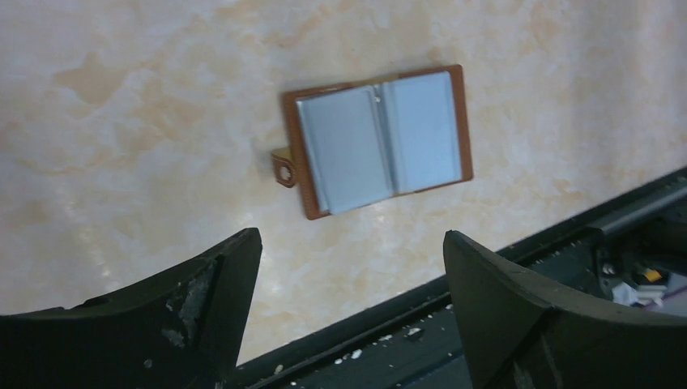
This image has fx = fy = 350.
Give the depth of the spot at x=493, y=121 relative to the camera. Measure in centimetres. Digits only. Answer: 34.3
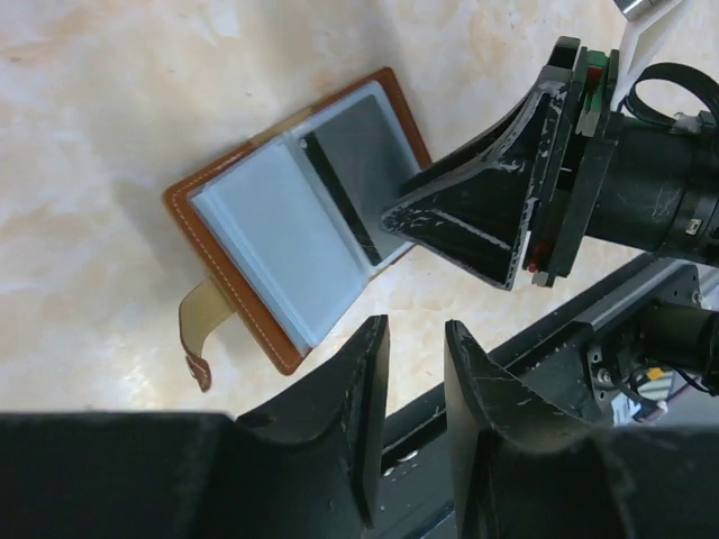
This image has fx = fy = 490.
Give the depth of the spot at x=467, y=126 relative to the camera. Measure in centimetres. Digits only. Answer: 32.3
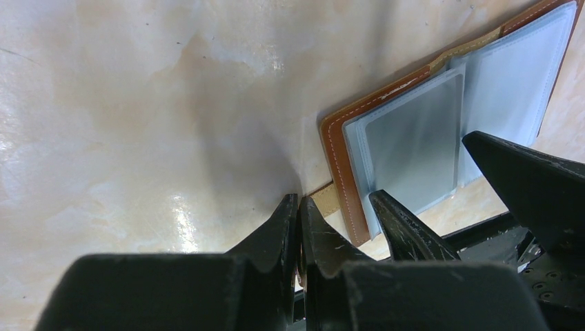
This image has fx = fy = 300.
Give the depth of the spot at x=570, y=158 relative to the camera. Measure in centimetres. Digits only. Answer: 28.4
